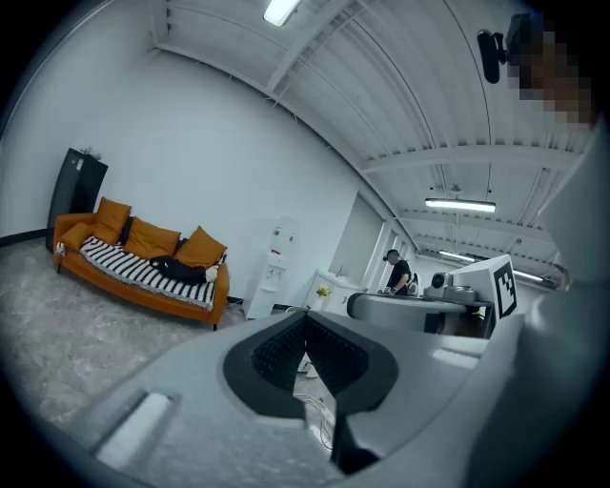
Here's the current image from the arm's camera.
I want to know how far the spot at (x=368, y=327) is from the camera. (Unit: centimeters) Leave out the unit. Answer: 7.9
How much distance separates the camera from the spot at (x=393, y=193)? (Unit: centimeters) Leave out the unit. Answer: 284.5
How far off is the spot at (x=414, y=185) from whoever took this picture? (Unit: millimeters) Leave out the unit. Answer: 2251
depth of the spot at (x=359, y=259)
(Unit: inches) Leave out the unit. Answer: 130.1
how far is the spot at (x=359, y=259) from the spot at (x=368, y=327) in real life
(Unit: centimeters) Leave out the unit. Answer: 350.1
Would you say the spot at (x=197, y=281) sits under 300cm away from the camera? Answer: yes
